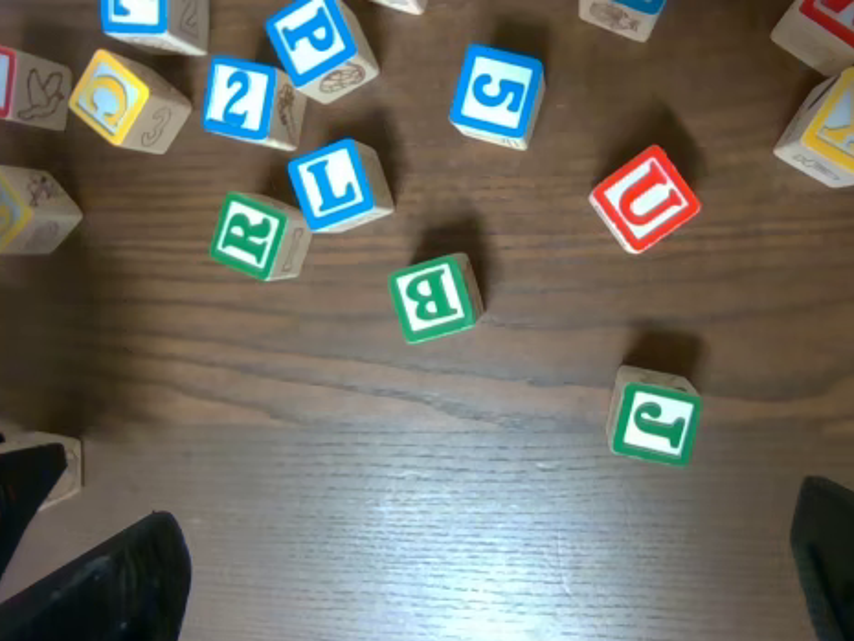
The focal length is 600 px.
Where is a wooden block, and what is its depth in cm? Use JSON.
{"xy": [127, 101], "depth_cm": 24.8}
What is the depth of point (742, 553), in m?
0.27
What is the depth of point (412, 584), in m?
0.29
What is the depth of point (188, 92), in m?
0.28
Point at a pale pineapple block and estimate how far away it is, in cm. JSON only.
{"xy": [21, 212], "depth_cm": 26.4}
